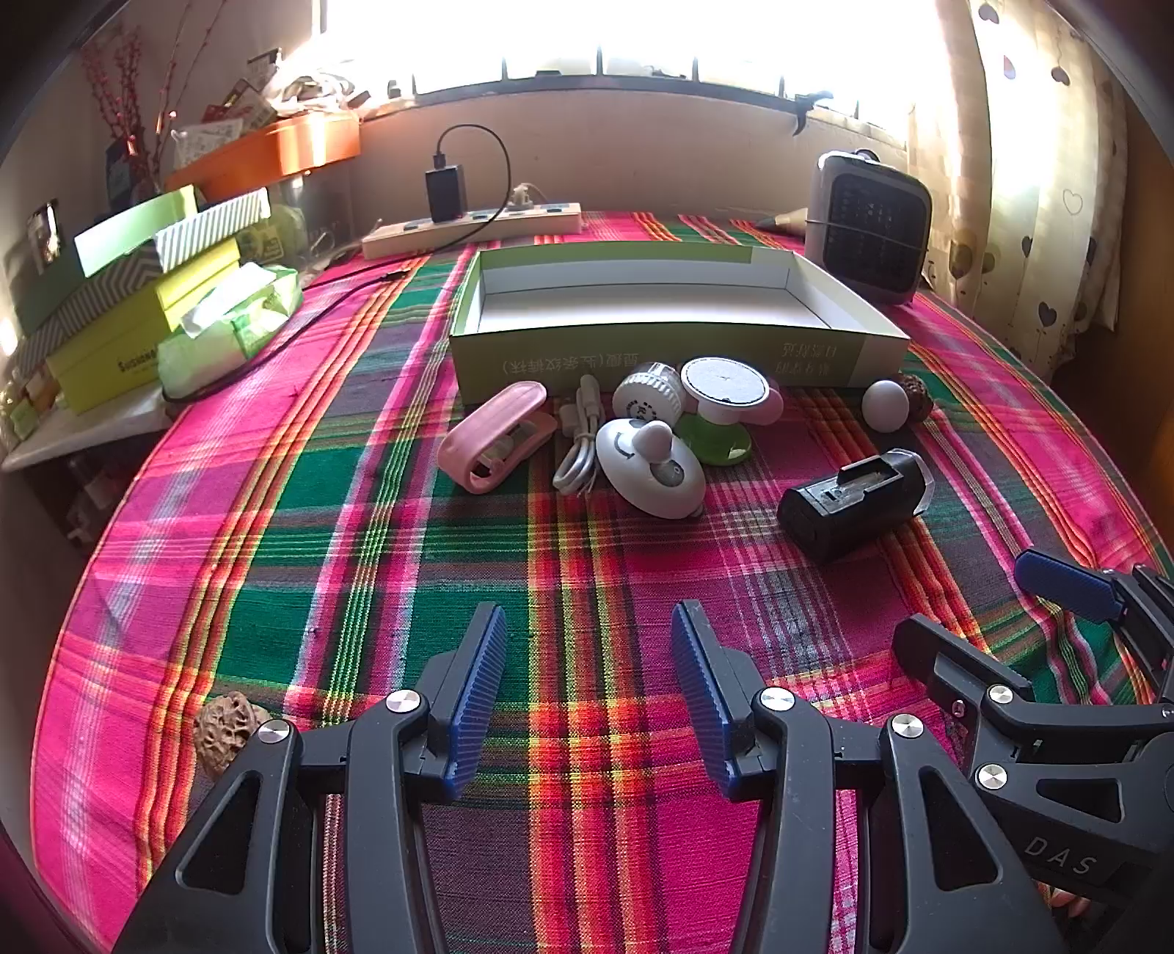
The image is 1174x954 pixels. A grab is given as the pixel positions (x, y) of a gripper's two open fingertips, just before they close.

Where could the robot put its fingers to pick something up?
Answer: [[814, 467], [914, 561]]

